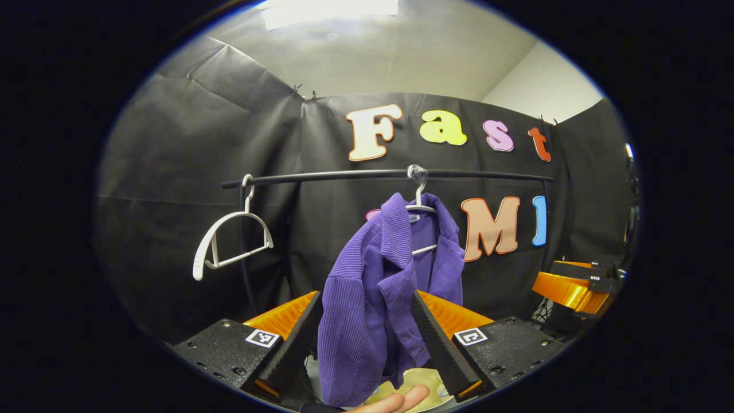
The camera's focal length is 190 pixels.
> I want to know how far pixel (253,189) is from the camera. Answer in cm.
Roughly 34.4 centimetres from the viewpoint.
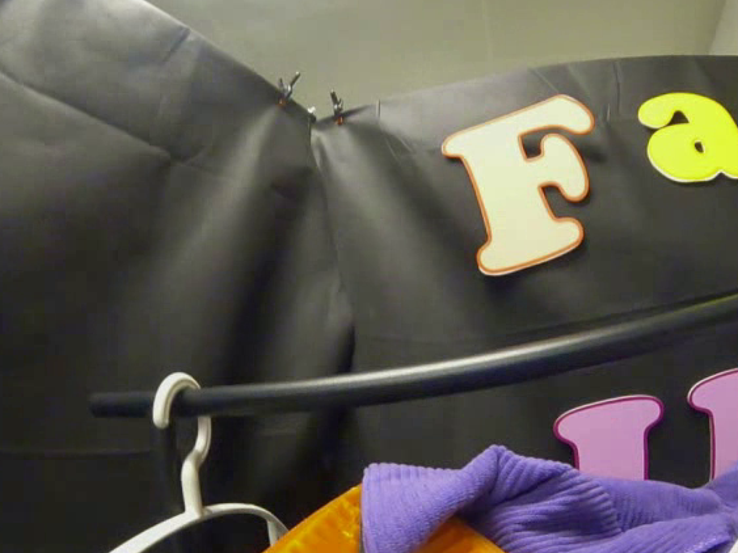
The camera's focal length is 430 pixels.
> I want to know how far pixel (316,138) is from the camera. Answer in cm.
Roughly 84.0 centimetres from the viewpoint.
